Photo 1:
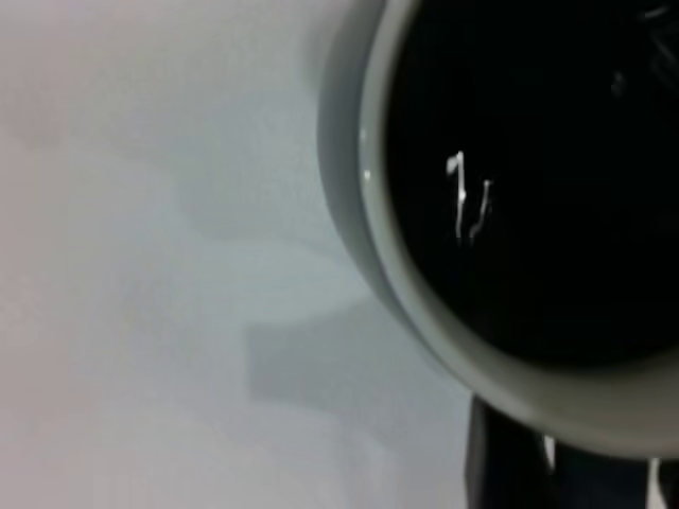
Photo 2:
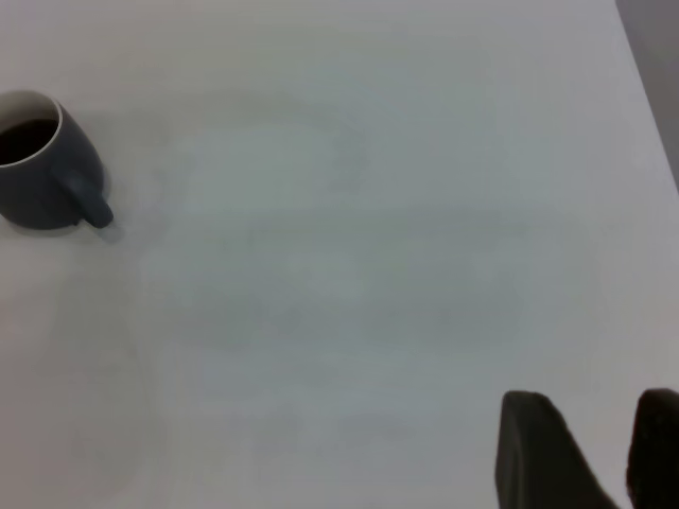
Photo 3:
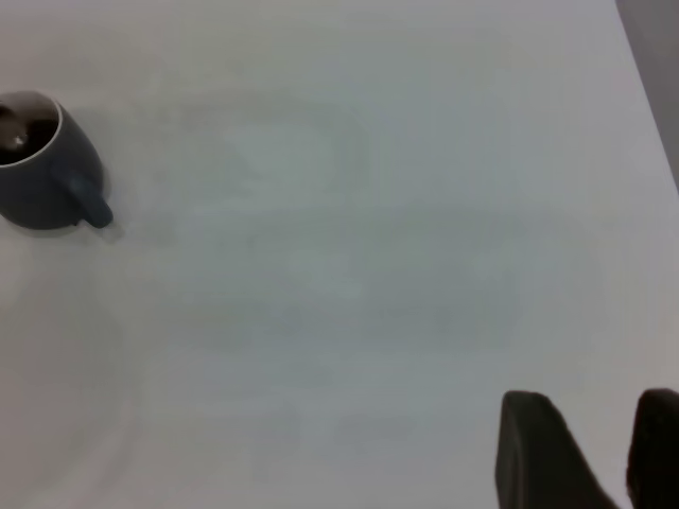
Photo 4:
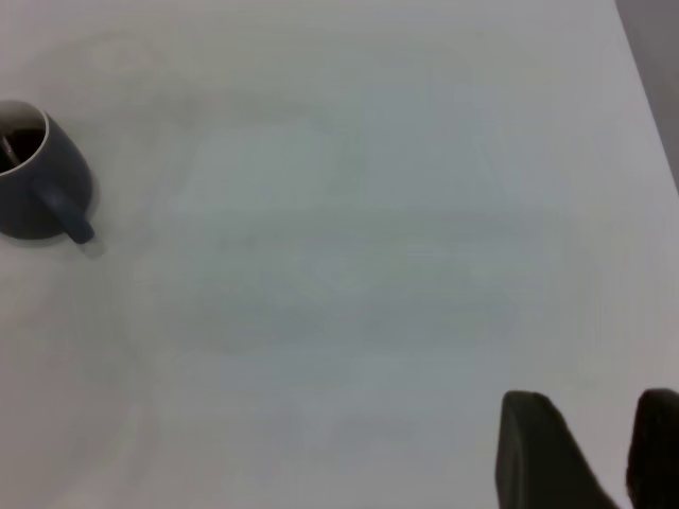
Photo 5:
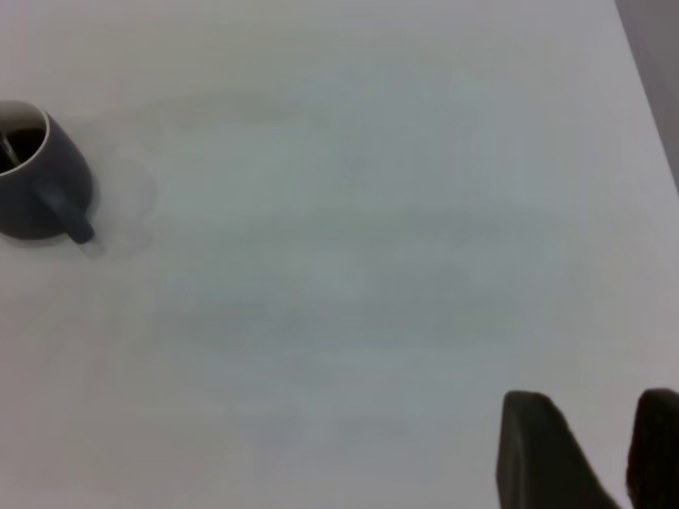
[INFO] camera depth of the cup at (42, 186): 50 centimeters
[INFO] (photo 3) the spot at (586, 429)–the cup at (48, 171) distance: 45 centimeters
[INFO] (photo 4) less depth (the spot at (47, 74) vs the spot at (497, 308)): the spot at (497, 308)
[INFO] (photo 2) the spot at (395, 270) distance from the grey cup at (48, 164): 28 centimeters
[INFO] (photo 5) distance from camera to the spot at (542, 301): 53 centimeters
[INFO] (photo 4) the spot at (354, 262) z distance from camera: 55 centimeters
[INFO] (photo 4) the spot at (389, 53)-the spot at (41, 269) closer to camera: the spot at (41, 269)
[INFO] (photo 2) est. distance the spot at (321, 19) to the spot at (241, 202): 25 centimeters
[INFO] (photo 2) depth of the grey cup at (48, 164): 49 centimeters
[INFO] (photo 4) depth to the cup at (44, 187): 50 centimeters
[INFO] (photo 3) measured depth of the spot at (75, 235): 55 centimeters
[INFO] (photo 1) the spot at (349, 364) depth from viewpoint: 20 centimeters
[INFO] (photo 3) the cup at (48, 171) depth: 50 centimeters
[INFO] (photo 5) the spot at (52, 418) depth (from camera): 48 centimeters
